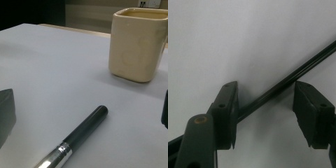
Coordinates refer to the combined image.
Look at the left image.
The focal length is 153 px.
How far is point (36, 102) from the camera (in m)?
0.24
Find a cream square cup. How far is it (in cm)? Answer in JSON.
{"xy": [140, 43], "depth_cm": 22.9}
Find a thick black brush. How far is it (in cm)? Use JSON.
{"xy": [80, 133], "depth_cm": 17.4}
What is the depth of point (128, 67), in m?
0.26
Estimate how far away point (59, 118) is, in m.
0.21
